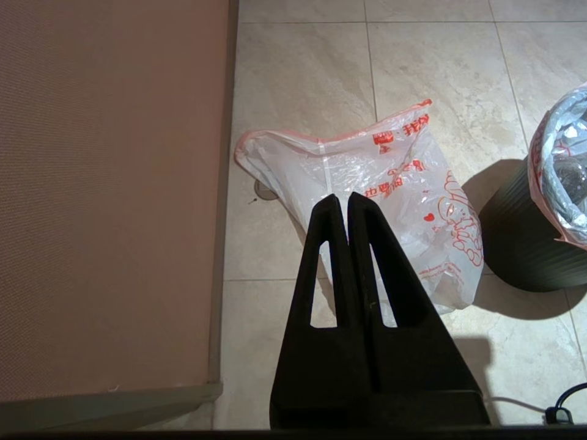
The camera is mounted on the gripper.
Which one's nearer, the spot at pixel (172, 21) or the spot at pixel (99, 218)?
The spot at pixel (99, 218)
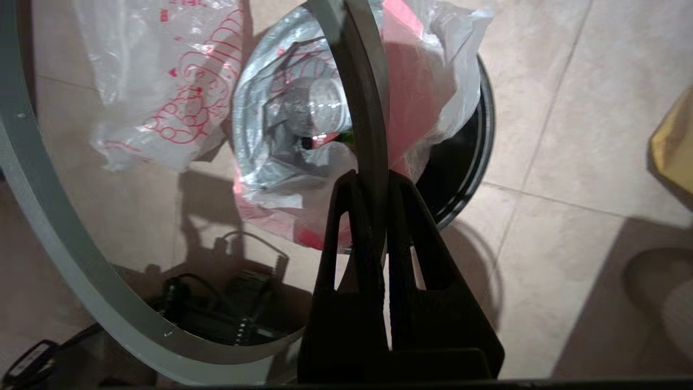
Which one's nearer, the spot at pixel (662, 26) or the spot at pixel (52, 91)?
The spot at pixel (662, 26)
